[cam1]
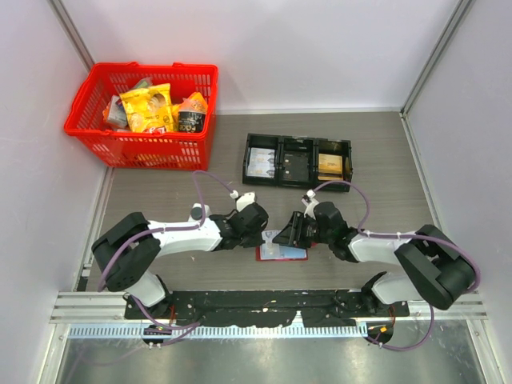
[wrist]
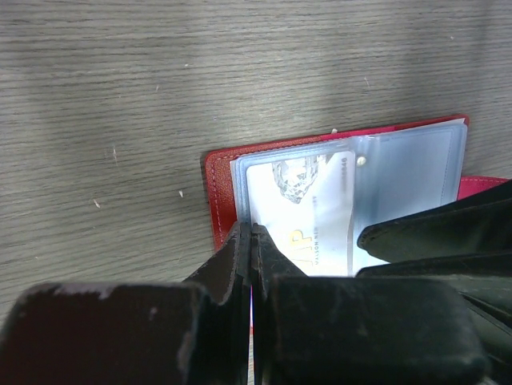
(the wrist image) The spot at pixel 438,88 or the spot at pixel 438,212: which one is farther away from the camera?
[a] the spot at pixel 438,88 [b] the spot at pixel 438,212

a

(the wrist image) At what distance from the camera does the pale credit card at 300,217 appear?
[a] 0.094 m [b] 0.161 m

b

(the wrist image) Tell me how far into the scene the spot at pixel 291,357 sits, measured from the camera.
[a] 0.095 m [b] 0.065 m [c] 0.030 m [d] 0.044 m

c

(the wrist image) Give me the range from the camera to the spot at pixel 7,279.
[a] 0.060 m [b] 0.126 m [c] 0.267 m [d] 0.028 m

b

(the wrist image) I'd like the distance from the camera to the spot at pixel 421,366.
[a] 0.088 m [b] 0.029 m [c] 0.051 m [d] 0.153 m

b

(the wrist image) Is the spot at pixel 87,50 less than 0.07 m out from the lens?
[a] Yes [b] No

b

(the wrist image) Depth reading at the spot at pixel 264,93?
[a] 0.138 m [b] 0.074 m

a

